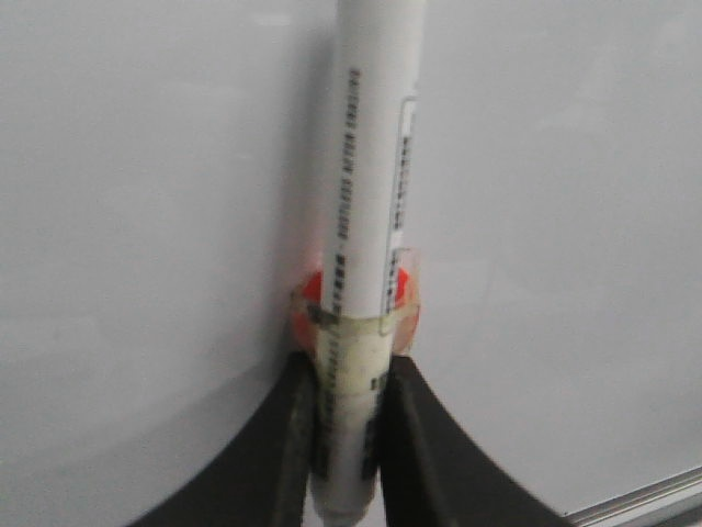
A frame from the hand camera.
up or down, end-effector frame, gripper line to the upright marker near 368,199, how far
(Unit: centimetres) Count up as positive. +4.7
